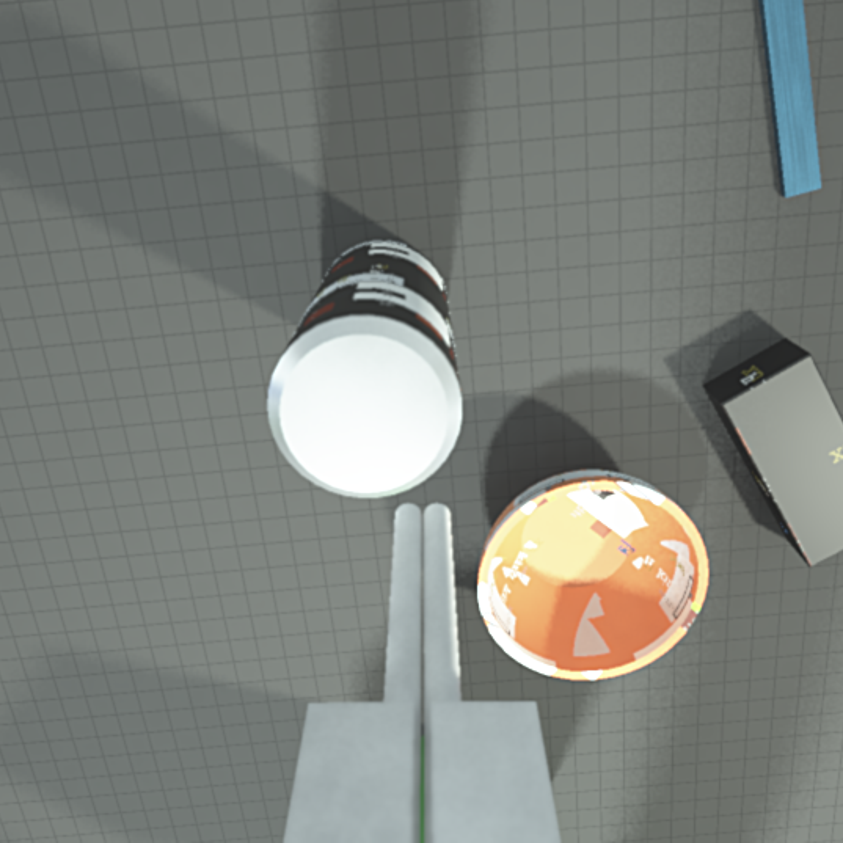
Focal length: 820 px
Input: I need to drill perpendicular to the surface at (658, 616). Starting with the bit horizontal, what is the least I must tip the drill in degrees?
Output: ~17 deg.
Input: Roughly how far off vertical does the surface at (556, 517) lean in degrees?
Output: ~90 deg.
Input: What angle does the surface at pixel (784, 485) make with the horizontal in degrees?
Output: ~0 deg.
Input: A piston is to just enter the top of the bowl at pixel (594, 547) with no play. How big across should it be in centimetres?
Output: ~8.9 centimeters.
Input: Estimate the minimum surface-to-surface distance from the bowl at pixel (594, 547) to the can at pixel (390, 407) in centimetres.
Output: ~6.6 centimeters.
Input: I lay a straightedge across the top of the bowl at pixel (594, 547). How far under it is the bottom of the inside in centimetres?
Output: ~3.8 centimeters.
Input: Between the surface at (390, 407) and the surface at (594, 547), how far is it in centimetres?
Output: ~19.3 centimeters.
